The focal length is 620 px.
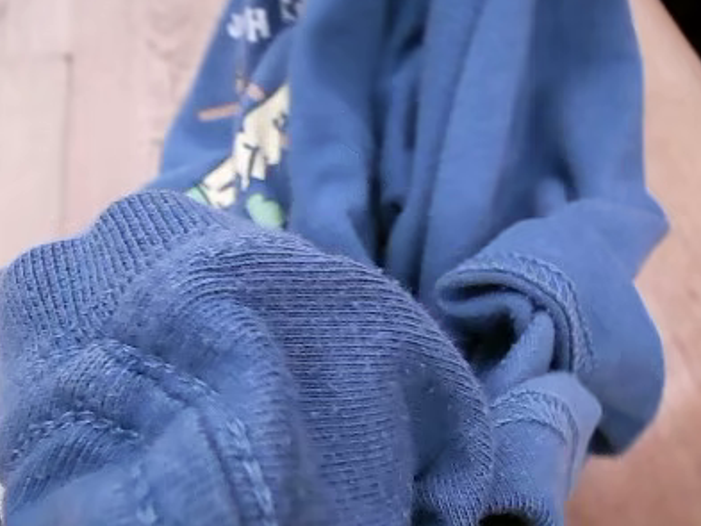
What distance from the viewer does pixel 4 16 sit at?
54.3 cm

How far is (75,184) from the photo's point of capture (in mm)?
451

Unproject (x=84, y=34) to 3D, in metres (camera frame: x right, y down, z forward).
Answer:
(-0.216, -0.185, 0.534)

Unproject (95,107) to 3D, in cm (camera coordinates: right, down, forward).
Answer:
(-19.2, -11.6, 49.1)

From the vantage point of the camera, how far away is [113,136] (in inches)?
18.73

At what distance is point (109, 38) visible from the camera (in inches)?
20.97

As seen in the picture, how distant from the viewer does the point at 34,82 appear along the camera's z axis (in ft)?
1.651

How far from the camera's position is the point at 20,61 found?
51.6 centimetres

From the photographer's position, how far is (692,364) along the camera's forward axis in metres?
0.382

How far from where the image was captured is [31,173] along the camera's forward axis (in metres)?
0.456

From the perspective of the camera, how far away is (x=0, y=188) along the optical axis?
448 mm
